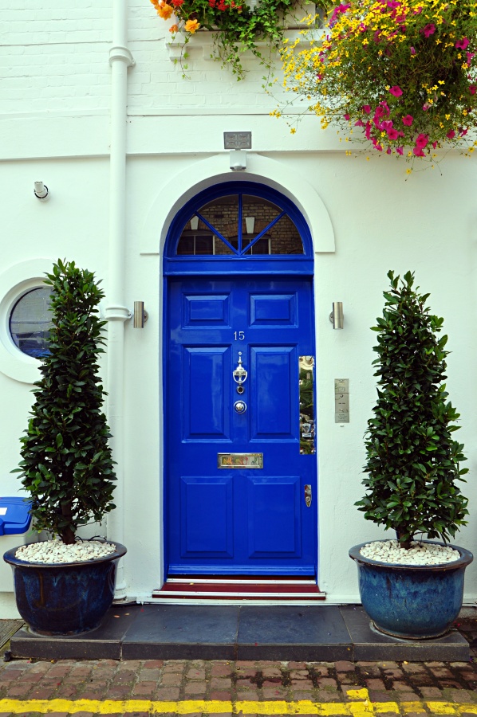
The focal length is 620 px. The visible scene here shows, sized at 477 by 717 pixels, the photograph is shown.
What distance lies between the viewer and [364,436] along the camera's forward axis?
15.3 feet

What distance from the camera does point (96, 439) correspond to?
13.9ft

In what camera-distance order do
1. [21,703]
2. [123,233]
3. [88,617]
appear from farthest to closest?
[123,233] → [88,617] → [21,703]

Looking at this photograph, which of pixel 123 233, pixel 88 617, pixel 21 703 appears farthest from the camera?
pixel 123 233

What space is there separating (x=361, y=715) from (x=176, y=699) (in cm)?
101

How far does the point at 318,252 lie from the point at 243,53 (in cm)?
170

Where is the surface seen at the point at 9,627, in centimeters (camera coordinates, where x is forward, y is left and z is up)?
(444, 163, -192)

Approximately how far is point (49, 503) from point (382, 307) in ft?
9.12

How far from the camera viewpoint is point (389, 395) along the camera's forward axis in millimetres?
4004

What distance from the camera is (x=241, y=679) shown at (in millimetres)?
3668

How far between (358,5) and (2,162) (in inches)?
115

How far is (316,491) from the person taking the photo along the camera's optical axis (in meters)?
4.90

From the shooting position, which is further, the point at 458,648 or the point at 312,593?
the point at 312,593

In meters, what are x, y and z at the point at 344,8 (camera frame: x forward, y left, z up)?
(4.19, -0.72, 2.36)

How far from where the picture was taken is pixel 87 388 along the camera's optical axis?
4.25 m

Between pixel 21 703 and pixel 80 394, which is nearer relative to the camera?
pixel 21 703

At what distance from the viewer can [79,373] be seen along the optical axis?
4.23m

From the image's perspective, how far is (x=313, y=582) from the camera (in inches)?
188

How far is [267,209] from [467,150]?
162cm

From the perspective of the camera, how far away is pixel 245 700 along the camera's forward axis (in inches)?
135

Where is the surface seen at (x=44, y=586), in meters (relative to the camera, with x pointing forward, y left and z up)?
(3.92, 1.22, -1.44)

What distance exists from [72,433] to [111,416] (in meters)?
0.54
